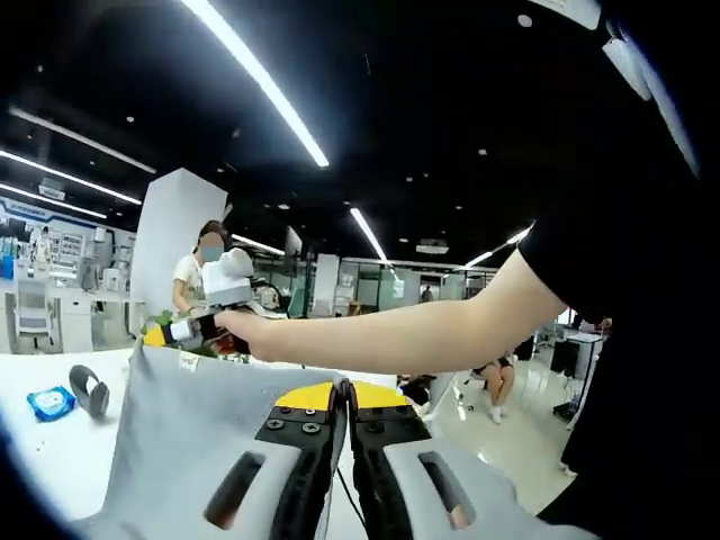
(1) Give me the range from the camera to pixel <371, 209>.
Solution: 4.03 m
(2) Along the viewing direction, how far away is pixel <160, 311>?
Solution: 2.29 m
(3) Measure how far pixel <207, 119> and pixel <308, 163> are from each other.
Solution: 1.50 m
